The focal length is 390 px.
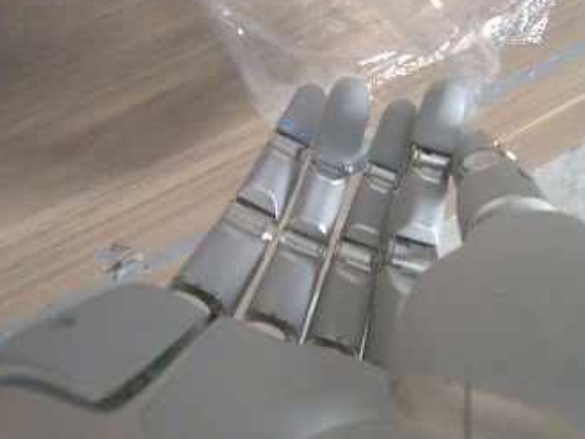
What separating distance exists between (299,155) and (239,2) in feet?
0.223

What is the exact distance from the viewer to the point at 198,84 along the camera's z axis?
0.590 ft

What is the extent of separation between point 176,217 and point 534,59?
28.5cm

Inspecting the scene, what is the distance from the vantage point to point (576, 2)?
0.840ft

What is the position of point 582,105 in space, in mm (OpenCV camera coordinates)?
(346, -127, 432)

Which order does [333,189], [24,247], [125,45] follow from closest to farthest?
[333,189]
[125,45]
[24,247]

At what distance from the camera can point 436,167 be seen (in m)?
0.116

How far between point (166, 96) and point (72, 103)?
0.033 m

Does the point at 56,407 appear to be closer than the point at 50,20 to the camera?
Yes

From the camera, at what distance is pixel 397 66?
8.25 inches

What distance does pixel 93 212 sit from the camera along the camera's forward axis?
0.696 feet

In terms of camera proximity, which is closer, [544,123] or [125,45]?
[125,45]

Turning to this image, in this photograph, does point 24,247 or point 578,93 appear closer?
point 24,247

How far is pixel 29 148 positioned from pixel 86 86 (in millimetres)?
33

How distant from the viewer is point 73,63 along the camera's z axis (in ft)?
0.499

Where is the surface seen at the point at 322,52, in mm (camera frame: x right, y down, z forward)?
(16, -70, 187)

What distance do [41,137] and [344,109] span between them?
117 millimetres

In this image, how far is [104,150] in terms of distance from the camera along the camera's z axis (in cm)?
18.6

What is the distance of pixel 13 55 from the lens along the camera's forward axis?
0.470 ft

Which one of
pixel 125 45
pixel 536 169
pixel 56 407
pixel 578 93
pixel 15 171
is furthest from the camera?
pixel 536 169

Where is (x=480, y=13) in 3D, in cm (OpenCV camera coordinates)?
(10.6, -10.6, 21.4)

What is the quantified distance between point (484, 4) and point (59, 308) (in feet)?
0.979

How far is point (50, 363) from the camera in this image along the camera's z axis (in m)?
0.063
